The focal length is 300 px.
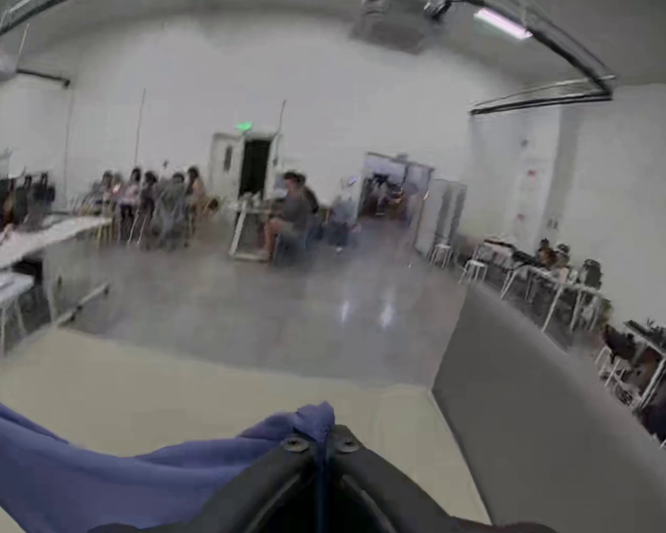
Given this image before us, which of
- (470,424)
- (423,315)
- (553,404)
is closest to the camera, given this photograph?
(553,404)

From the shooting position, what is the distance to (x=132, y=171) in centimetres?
527.8

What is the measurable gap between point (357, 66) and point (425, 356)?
249.58 inches

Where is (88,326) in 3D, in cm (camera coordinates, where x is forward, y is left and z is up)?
(186.6, 203.8, -44.2)

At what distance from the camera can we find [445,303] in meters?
3.993

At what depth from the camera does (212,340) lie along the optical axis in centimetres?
216.1

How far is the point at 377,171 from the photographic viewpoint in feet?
22.803

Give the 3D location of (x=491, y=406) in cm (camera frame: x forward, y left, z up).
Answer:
(75.1, -49.4, -41.4)

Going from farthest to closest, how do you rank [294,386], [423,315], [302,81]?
[302,81] > [423,315] > [294,386]

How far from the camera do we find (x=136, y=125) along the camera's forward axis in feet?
18.251

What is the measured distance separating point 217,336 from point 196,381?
1.318m

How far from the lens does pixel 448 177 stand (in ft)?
22.368

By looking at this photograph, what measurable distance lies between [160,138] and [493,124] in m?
8.145

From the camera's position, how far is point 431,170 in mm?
6758

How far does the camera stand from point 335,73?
19.182ft

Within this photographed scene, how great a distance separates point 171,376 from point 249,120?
634.1cm

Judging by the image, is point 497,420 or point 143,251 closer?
point 497,420

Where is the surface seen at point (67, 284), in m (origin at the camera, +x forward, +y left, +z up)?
(2.402, 2.954, -0.108)

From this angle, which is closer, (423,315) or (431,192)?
(423,315)

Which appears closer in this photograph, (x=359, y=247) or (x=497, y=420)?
(x=497, y=420)

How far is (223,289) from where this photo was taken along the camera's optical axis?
122.60 inches

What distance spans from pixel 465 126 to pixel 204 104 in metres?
6.176

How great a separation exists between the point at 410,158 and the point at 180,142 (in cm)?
536.7
